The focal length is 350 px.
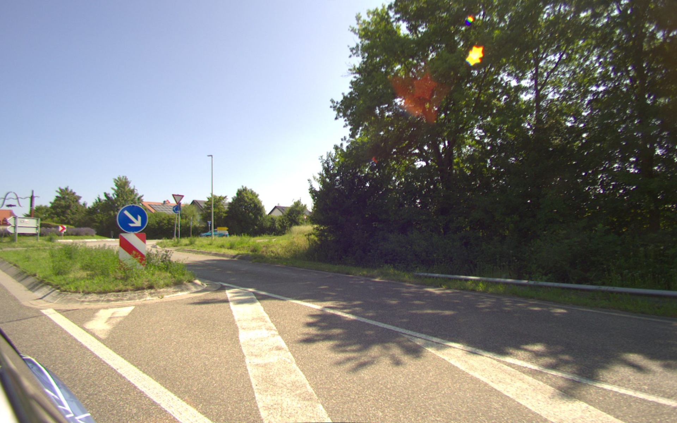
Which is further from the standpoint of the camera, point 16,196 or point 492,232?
point 16,196

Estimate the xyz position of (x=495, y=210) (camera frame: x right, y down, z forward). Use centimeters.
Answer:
(676, 0, 1465)

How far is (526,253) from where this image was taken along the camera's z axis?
36.0ft

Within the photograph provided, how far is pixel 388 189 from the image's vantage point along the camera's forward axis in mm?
17279

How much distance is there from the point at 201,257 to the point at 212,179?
2063 cm

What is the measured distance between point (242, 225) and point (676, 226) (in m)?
58.0

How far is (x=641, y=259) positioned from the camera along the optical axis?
909 cm

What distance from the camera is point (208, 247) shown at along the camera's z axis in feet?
65.9

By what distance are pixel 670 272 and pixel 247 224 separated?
59.0 metres

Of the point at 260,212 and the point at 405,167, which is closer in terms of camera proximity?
the point at 405,167

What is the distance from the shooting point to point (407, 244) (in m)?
14.2

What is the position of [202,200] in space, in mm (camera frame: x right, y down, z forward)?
(-22910, -1757, 61881)

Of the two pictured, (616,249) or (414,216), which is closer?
(616,249)

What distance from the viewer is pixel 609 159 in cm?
1142

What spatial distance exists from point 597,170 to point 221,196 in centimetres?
5681

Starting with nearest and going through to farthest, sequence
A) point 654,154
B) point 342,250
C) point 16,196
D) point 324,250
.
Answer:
point 654,154 → point 342,250 → point 324,250 → point 16,196

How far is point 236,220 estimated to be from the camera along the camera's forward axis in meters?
62.4

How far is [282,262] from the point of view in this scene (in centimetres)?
1293

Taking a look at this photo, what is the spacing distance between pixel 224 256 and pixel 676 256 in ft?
51.4

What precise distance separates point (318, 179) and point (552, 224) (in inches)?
461

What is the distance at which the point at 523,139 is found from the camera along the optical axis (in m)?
12.9

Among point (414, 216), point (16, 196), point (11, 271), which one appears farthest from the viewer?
point (16, 196)

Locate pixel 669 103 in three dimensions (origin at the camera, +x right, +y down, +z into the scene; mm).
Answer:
(8622, -2675, 9030)
